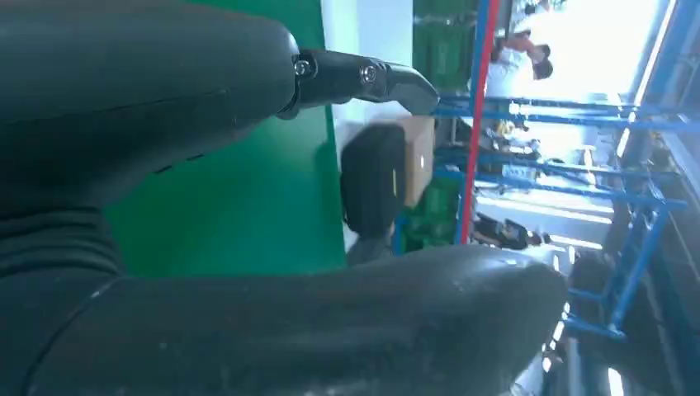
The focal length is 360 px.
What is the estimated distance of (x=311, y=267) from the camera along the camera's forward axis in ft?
2.749

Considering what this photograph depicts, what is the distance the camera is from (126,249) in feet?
1.338
